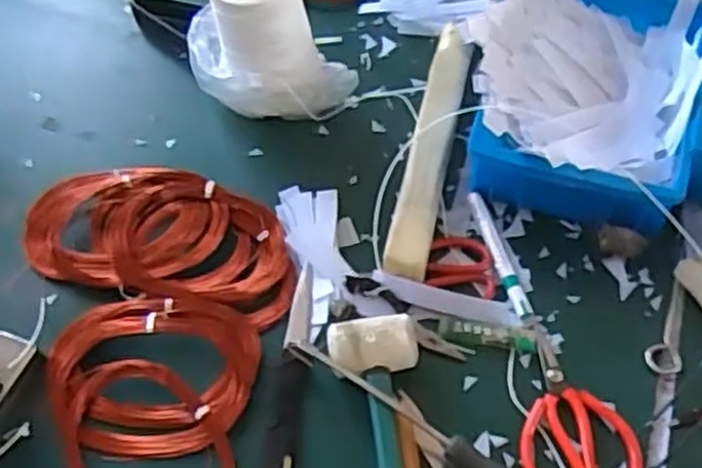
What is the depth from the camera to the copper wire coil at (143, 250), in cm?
72.9
